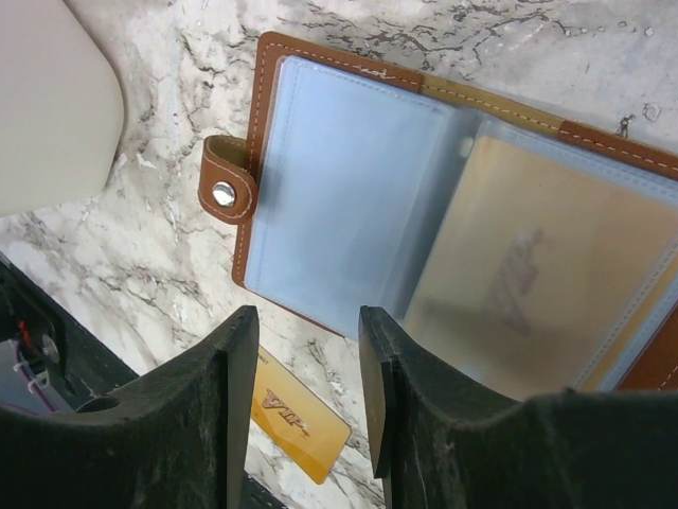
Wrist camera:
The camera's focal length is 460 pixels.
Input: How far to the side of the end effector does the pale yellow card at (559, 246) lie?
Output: right by 7 centimeters
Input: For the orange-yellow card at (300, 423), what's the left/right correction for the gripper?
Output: left by 1 centimeter
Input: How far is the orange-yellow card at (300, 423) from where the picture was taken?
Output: 24 centimeters
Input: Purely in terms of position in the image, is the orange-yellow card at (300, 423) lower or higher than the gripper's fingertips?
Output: lower
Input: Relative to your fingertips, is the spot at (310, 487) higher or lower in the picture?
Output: lower
